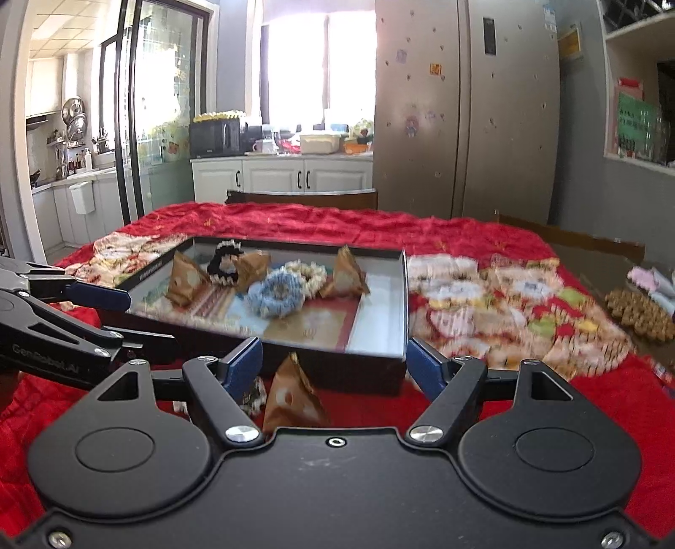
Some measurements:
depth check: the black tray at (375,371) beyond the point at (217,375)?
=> Yep.
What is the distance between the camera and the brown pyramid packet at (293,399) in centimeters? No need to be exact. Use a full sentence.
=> In camera coordinates, the brown pyramid packet at (293,399) has a depth of 19cm.
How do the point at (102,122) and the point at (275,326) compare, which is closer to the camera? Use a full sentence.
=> The point at (102,122) and the point at (275,326) differ in depth, and the closer of them is the point at (275,326).
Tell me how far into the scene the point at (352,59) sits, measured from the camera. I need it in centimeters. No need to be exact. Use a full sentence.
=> Looking through the camera, the point at (352,59) is about 193cm away.
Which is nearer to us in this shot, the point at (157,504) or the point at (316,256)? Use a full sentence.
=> Comparing the point at (157,504) with the point at (316,256), the nearer to the camera is the point at (157,504).
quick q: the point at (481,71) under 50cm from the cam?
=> Nope.
